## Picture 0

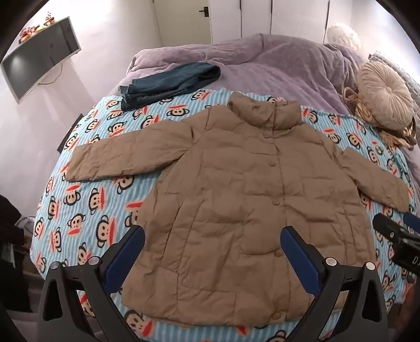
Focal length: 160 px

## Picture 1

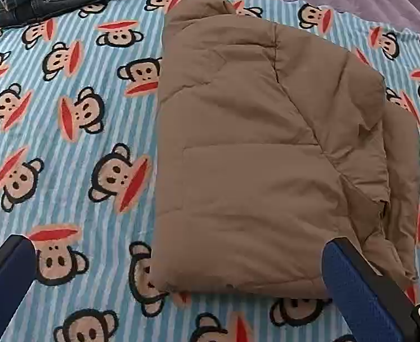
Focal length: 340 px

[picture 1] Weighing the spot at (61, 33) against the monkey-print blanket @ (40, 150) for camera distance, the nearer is the monkey-print blanket @ (40, 150).
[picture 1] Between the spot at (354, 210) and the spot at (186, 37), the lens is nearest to the spot at (354, 210).
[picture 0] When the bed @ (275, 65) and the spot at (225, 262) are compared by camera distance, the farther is the bed @ (275, 65).
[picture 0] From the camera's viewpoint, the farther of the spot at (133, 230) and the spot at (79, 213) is the spot at (79, 213).
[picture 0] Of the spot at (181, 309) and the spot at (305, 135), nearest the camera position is the spot at (181, 309).
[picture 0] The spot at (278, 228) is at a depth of 28 cm.
